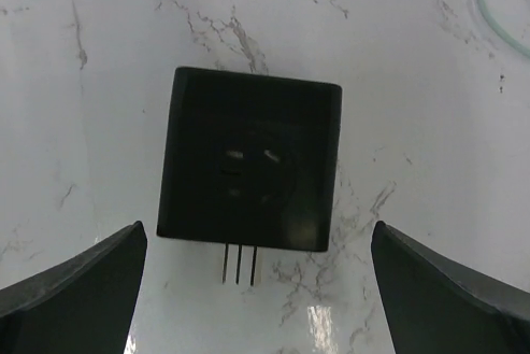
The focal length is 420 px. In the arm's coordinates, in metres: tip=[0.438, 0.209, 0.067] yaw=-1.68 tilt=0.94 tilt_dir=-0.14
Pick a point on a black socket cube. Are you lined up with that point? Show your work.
Black socket cube: at (247, 159)
Spot straight below the gripper: (257, 237)
Offset right in the picture ≈ -0.003 m
Offset up in the picture ≈ 0.027 m
Picture right, in the arm's axes = (cos(yaw), sin(yaw)) = (cos(-1.68), sin(-1.68)) = (-0.109, -0.994)
Picture up, in the arm's axes = (-sin(yaw), cos(yaw)) = (0.994, -0.109)
Move = offset right × picture right + offset up × picture up = -0.003 × (-0.109, -0.994) + 0.027 × (0.994, -0.109) = (0.027, 0.000) m
New position = tip + move = (0.438, 0.209) + (0.027, 0.000) = (0.465, 0.209) m
Distance to move = √(0.027² + 0.000²) = 0.027 m
Lined up (within 0.02 m)? 0.027 ≥ 0.02, so no
